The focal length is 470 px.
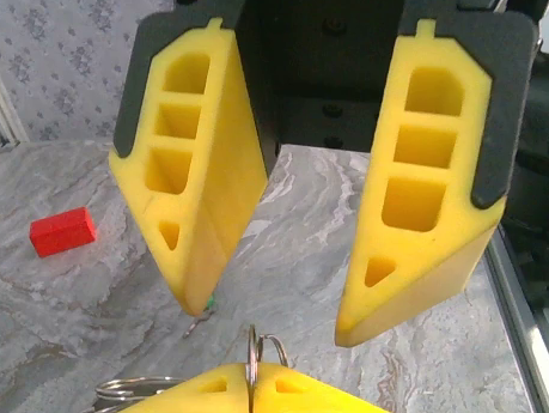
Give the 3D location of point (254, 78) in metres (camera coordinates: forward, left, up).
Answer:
(0.127, 0.006, 0.034)

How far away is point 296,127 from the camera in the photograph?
0.158m

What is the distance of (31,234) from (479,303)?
1.374 ft

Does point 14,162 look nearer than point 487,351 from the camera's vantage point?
No

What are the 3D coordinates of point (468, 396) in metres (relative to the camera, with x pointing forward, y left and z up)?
(0.303, -0.123, -0.121)

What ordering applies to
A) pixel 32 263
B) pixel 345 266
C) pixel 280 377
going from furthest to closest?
pixel 32 263 → pixel 345 266 → pixel 280 377

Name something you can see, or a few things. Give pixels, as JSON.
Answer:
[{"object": "keyring", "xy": [255, 348]}]

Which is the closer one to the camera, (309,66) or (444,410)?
(309,66)

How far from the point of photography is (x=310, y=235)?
456 millimetres

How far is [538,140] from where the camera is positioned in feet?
1.141

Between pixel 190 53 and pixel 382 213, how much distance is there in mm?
57

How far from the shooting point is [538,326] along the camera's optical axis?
34.5cm

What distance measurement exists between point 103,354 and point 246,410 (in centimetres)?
33.1

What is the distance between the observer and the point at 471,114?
9.2 centimetres

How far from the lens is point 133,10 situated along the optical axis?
678mm

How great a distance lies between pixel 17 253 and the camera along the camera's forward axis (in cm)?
48.7

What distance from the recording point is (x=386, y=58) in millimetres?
128

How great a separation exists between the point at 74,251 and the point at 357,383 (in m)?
0.317
